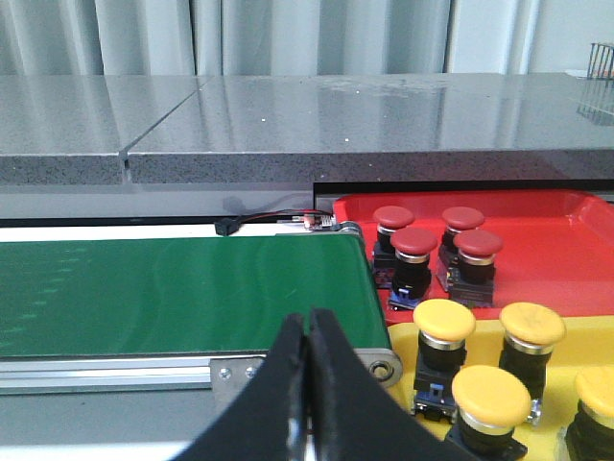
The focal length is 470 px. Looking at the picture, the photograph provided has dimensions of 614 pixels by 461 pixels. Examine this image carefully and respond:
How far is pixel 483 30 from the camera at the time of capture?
1096mm

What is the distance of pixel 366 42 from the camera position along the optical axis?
113.4cm

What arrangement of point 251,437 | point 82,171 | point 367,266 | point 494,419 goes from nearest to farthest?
1. point 251,437
2. point 494,419
3. point 367,266
4. point 82,171

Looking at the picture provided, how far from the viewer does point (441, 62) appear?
1.146 metres

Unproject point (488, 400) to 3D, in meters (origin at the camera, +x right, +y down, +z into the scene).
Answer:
(0.092, 0.090, 0.238)

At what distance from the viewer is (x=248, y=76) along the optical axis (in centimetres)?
107.4

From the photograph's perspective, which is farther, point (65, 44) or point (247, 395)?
point (65, 44)

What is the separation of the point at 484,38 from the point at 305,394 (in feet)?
3.897

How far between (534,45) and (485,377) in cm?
107.2

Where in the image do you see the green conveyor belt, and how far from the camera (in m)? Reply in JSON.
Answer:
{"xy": [182, 293], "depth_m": 0.340}

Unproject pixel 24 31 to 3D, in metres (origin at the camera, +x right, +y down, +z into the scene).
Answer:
(-0.641, -0.431, 1.091)

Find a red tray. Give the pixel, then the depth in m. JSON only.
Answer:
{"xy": [561, 254], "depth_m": 0.517}

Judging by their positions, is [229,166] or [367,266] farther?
[229,166]

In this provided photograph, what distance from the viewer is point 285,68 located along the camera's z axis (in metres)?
1.158

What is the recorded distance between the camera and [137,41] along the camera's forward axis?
1124 millimetres

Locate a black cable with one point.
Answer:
(228, 226)

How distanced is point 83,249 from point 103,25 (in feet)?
2.841

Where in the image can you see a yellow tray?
(397, 339)

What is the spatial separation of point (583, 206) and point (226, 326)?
1.592ft

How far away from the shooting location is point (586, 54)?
1.103 metres

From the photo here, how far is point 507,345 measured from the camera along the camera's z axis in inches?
11.98
